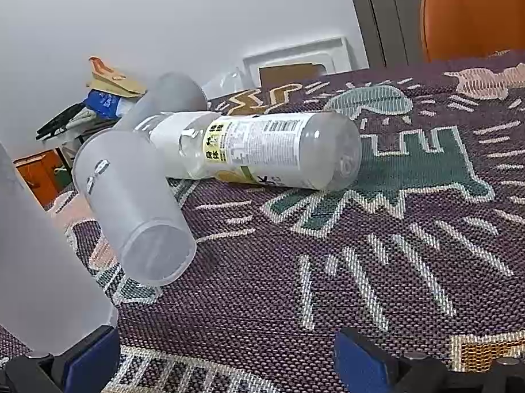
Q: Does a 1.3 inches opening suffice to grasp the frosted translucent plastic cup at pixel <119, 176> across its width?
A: No.
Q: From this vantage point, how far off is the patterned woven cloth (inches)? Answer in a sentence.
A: The patterned woven cloth is at a depth of 9.3 inches.
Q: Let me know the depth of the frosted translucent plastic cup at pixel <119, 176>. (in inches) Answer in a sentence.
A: From the lens, the frosted translucent plastic cup at pixel <119, 176> is about 13.2 inches away.
